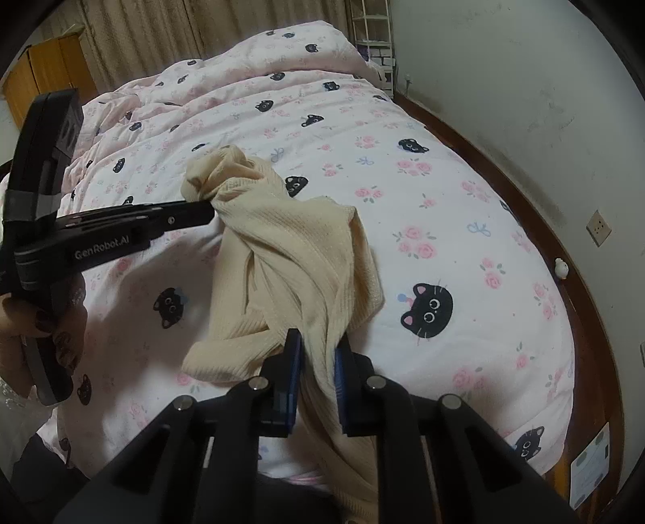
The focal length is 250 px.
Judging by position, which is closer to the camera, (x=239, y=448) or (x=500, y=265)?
(x=239, y=448)

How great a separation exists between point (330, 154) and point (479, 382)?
239mm

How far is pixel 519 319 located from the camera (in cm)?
11.2

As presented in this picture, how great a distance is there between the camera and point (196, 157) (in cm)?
30.3

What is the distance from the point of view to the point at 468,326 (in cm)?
11.8

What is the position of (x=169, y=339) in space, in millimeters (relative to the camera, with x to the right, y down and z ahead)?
(-106, 50, 152)

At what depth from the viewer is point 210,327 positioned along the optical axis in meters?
0.148

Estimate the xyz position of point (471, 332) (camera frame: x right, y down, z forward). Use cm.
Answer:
(8.7, 3.5, 11.6)

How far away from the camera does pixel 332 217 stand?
0.124m

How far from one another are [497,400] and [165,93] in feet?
2.441

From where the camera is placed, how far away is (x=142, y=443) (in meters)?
0.044

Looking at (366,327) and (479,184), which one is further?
(479,184)

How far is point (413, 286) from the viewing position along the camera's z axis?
13.8 cm

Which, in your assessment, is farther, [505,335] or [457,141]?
[457,141]

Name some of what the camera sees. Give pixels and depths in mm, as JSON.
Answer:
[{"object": "garment", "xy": [294, 258], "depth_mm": 130}]

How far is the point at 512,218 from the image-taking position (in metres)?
0.164

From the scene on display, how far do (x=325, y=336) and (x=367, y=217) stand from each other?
3.93 inches

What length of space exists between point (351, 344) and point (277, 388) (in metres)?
0.061
